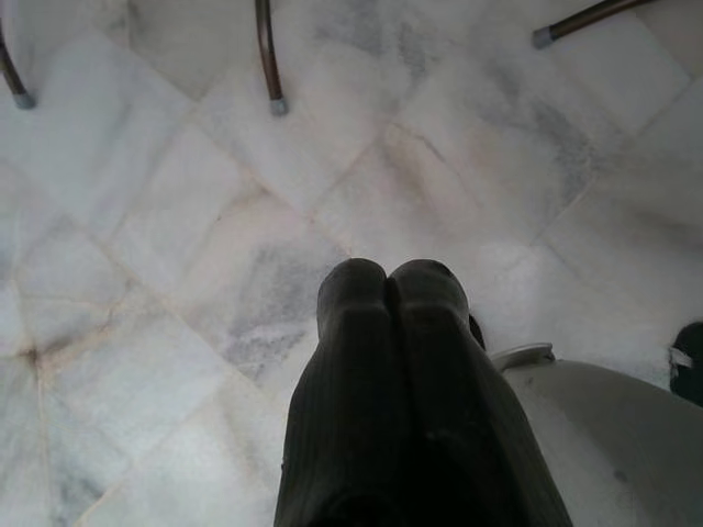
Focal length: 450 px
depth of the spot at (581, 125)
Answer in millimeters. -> 602 millimeters
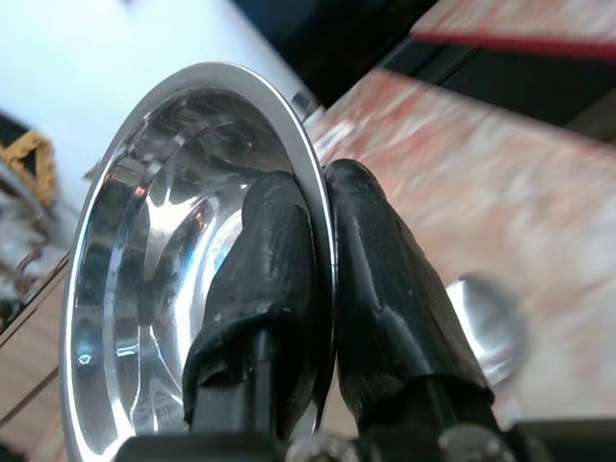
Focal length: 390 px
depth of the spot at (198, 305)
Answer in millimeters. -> 169 millimeters
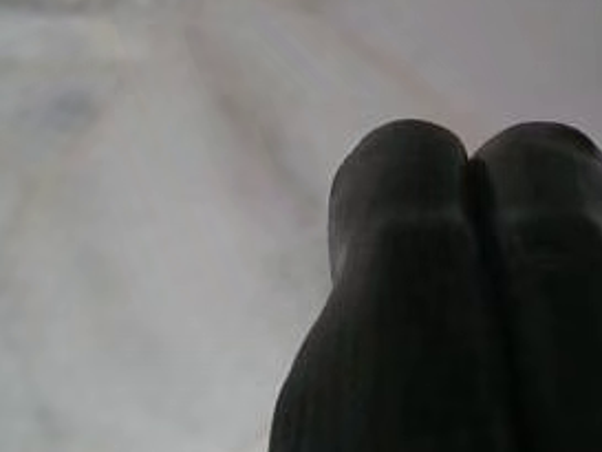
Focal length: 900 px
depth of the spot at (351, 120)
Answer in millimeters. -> 654 millimeters
